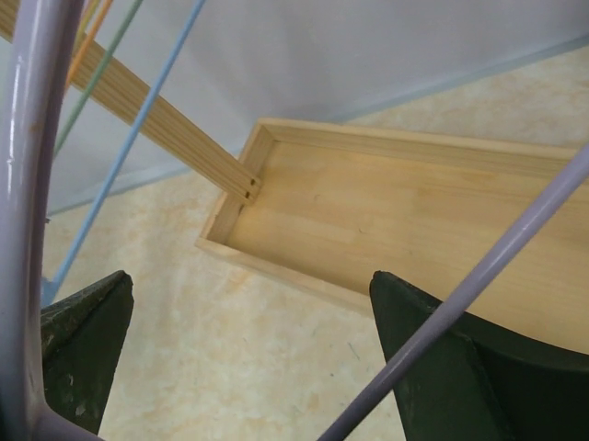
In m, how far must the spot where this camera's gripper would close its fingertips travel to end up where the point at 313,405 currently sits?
0.382

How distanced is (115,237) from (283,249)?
14.75 inches

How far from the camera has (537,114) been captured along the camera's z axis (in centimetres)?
54.7

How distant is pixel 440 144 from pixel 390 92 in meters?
0.180

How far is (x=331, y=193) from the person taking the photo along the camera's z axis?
1.980 feet

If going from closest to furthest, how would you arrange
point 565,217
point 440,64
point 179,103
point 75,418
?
point 75,418, point 565,217, point 440,64, point 179,103

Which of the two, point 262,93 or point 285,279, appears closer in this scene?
point 285,279

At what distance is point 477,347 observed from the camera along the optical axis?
0.268 ft

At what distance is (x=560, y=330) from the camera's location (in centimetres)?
41.6

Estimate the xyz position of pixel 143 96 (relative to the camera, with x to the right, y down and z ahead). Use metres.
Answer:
(-0.171, -0.141, 0.437)

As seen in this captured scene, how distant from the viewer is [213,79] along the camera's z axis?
63.2 centimetres

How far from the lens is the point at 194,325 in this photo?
59.0 centimetres

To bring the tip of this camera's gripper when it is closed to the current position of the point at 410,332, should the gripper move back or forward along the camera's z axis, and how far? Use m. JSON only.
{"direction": "back", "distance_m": 0.034}

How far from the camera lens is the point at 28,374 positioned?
7.0 cm

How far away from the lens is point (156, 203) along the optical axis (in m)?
0.754

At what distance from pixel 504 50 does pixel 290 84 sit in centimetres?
31.9

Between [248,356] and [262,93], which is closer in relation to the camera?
[248,356]

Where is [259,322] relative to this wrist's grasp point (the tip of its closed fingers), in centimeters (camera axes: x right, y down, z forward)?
(-3.4, 12.1, 40.3)

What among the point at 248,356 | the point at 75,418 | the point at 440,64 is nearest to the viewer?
the point at 75,418

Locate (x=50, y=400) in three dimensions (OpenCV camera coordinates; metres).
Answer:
(-0.055, 0.041, 0.085)

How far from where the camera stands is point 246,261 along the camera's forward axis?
54.8cm

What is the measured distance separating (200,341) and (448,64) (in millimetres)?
559

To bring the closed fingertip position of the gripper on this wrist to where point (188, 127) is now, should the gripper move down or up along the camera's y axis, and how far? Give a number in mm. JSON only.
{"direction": "up", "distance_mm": 140}

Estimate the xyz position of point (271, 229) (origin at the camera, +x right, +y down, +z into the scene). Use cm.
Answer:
(-3.6, 1.3, 61.3)

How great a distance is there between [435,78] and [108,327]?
2.096 ft

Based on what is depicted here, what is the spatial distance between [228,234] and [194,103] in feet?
0.771

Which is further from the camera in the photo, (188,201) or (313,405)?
(188,201)
